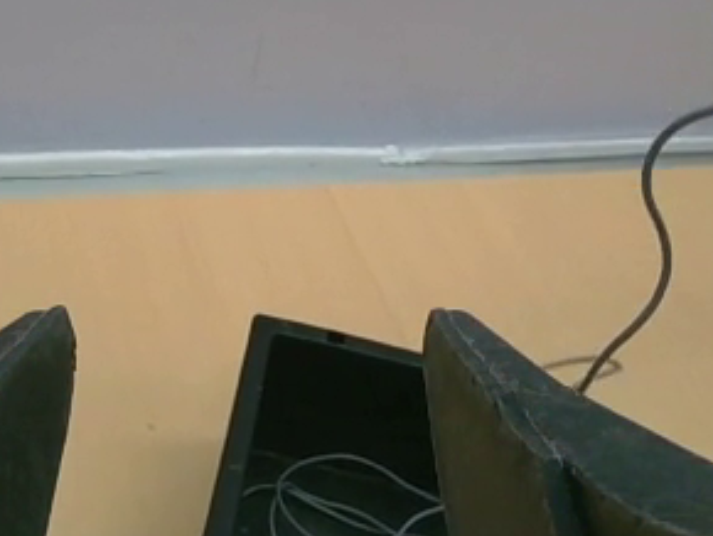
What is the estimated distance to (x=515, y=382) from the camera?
11.1 centimetres

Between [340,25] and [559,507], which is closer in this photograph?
[559,507]

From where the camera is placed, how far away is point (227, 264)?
522 millimetres

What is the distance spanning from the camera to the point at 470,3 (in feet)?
1.921

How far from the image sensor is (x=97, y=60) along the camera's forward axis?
0.520 meters

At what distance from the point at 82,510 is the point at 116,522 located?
1.5 centimetres

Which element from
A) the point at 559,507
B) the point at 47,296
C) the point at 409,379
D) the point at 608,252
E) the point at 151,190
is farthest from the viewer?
the point at 608,252

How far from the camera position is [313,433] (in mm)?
421

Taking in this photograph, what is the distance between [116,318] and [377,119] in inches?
9.29

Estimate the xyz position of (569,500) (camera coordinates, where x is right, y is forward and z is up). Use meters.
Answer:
(0.017, 0.080, -0.019)

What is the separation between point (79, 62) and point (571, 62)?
0.327m

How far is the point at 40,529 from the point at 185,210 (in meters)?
0.429

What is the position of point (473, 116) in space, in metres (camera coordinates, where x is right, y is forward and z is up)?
(0.078, 0.656, 0.103)

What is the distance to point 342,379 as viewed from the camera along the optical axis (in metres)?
0.400

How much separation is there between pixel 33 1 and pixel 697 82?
47.6 cm

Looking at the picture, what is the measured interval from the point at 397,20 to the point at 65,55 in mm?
197

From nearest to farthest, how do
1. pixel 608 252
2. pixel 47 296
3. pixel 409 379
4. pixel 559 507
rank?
pixel 559 507 → pixel 409 379 → pixel 47 296 → pixel 608 252

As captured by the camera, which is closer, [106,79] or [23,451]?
[23,451]

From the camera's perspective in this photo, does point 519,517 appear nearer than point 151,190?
Yes

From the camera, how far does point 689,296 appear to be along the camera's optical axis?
60.5 cm

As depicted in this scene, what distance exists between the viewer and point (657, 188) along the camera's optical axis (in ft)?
2.252

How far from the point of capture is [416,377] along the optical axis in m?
0.397

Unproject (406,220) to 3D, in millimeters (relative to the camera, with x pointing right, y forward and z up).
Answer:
(30, 590, 30)
